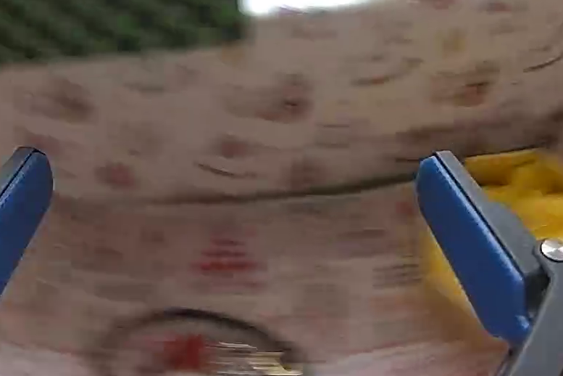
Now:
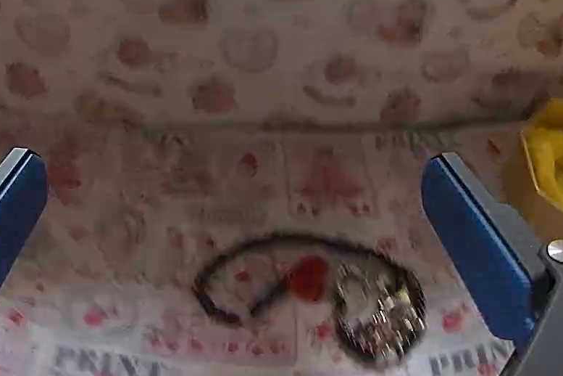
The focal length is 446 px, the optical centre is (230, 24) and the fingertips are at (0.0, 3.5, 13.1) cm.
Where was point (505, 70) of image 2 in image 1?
[418, 126]
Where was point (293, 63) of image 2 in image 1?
[182, 146]
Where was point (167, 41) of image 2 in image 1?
[63, 134]
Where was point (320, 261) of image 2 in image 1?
[201, 339]
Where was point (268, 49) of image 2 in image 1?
[154, 137]
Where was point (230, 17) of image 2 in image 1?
[110, 113]
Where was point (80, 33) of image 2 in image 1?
out of view
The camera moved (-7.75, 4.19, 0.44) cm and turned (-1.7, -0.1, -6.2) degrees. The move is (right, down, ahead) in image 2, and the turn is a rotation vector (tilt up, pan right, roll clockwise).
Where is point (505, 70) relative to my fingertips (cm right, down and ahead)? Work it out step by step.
Same point in image 1: (418, 126)
Lens distortion: too large to triangulate
Depth by eye ≈ 27.7 cm
Right of the camera ≈ 19.9 cm
Down from the camera ≈ 3.3 cm
Offset = (right, down, depth) − fingertips = (19.9, 3.3, 27.7) − (0.0, 3.5, 13.1) = (19.9, -0.2, 14.6) cm
Between the fingers? no
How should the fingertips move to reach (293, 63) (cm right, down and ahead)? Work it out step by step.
Same point in image 1: (182, 146)
Lens distortion: small
With the camera's turn undone = (182, 146) rotated by (1.7, 0.1, 6.2) degrees = (171, 126)
Shift in x = 171 − 293 = -122 px
Pixels from centre = 171 − 230 = -59 px
Depth = (focal length × move right − pixels from centre × move ahead) ÷ shift = (446 × (-7.75) − (-59) × 0.44) ÷ (-122) = (-3456.5 − (-25.96)) ÷ (-122) = -3430.54 ÷ (-122) = 28.1 cm
Right of the camera = (x − centre x) × depth ÷ focal length = (293 − 230) × 28.1 ÷ 446 = 4.0 cm
Down from the camera = (y − centre y) × depth ÷ focal length = (63 − 24) × 28.1 ÷ 446 = 2.5 cm
Offset = (right, down, depth) − fingertips = (4.0, 2.5, 28.1) − (0.0, 3.5, 13.1) = (4.0, -1.0, 15.0) cm
Between the fingers? no
